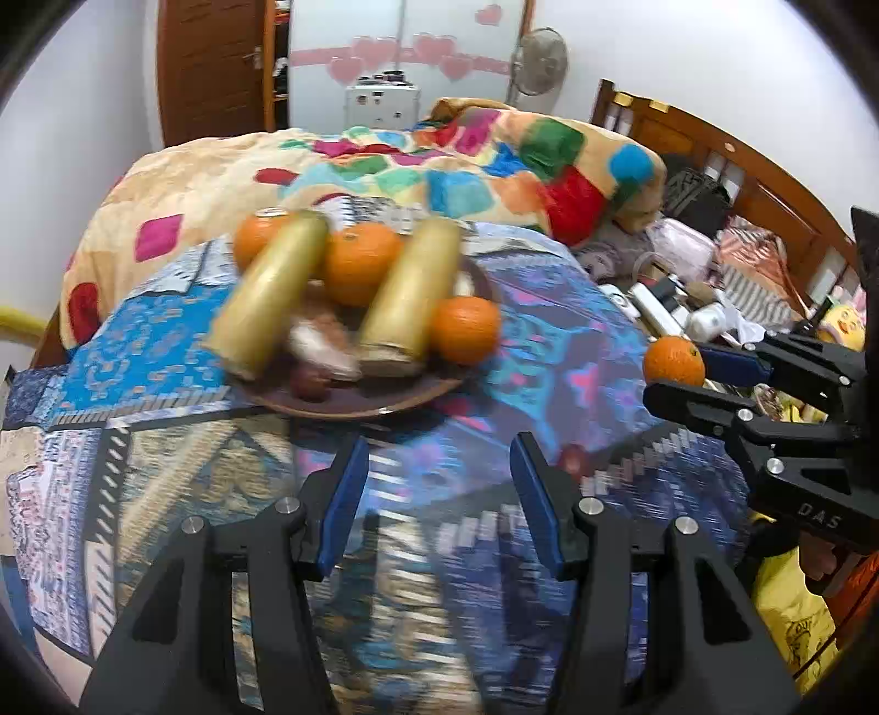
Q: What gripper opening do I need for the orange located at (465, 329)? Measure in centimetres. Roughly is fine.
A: About 3 centimetres across.
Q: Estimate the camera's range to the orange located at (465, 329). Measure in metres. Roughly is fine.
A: Estimated at 0.16 metres.
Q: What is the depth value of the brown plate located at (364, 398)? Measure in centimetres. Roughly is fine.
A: Somewhere near 17 centimetres.
